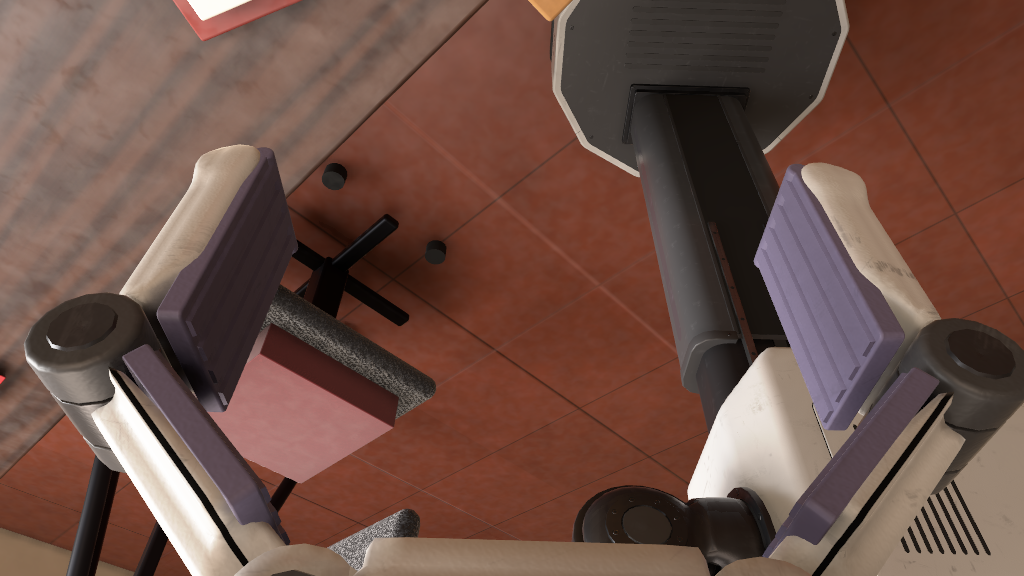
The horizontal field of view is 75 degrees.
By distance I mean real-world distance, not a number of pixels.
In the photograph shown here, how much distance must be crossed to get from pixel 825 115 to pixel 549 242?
78.8 centimetres

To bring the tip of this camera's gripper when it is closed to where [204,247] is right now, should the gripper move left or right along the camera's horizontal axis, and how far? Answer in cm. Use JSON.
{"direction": "left", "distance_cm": 5.1}

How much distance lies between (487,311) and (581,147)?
0.666m

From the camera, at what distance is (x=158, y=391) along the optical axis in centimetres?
8.5

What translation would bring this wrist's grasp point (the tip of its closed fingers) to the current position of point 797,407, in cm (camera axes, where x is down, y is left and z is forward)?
(11.4, -23.0, 41.4)

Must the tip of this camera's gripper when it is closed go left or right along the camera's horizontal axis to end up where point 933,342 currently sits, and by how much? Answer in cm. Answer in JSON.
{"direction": "right", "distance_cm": 5.5}

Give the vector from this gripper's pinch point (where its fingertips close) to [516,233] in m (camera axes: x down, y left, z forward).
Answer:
(-0.141, -0.010, 1.809)

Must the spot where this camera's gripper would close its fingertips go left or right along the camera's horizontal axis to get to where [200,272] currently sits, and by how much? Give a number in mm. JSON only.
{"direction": "left", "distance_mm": 50}

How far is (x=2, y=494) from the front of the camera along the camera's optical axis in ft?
9.996

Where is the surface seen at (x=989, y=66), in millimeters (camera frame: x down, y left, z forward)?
(-518, -1116, 1573)

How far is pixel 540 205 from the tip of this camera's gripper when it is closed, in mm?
1753

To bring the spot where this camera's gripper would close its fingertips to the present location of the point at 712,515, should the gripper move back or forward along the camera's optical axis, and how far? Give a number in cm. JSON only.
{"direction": "forward", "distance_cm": 35.4}

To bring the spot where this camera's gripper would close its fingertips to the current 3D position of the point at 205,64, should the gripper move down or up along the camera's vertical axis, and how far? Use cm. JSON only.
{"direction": "up", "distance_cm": 24.7}

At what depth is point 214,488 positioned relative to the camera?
2.99 inches

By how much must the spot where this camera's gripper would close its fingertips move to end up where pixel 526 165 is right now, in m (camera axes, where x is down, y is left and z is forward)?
(-0.308, -0.035, 1.648)

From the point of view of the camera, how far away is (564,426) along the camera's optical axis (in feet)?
8.556

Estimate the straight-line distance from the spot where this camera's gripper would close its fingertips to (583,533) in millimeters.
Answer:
404

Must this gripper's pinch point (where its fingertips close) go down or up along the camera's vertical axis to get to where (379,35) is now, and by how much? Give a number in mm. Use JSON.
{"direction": "up", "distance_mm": 271}

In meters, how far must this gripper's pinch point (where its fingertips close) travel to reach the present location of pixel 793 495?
0.450

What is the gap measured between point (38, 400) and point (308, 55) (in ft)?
3.092
